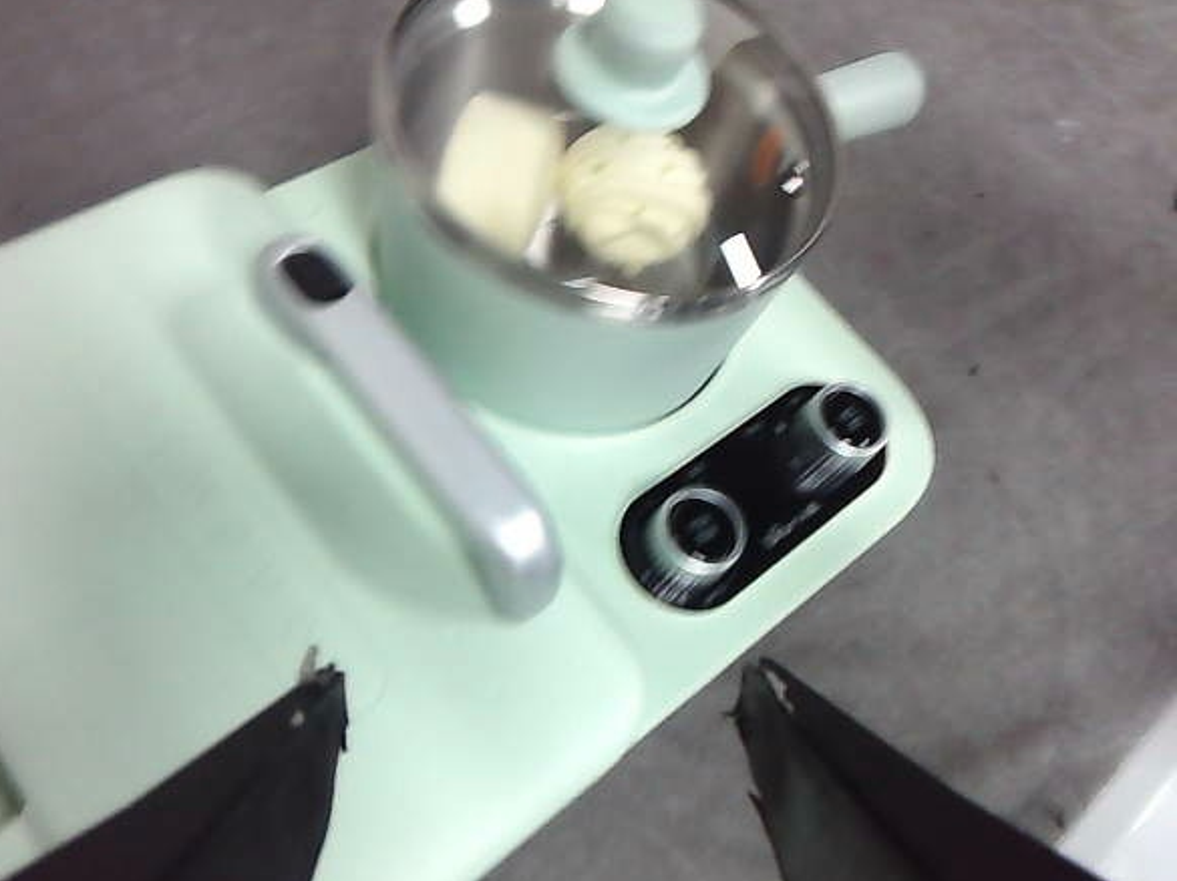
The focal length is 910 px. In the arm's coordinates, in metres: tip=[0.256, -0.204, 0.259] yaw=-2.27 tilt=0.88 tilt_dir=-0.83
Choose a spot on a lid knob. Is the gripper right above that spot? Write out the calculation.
Lid knob: pixel (628, 61)
Spot straight below the gripper: (468, 820)
Error right in the picture ~ 0.032 m
Error up in the picture ~ 0.199 m
Picture right, in the arm's axes = (cos(yaw), sin(yaw)) = (cos(-2.27), sin(-2.27)) = (-0.644, -0.765)
Picture up, in the arm's axes = (-sin(yaw), cos(yaw)) = (0.765, -0.644)
Move = error right * picture right + error up * picture up = 0.032 * (-0.644, -0.765) + 0.199 * (0.765, -0.644) = (0.132, -0.153) m
Goal = tip + move = (0.256, -0.204) + (0.132, -0.153) = (0.388, -0.357) m
Distance to move = sqrt(0.132**2 + (-0.153)**2) = 0.202 m
Lined up (within 0.02 m)? 0.202 >= 0.02, so no
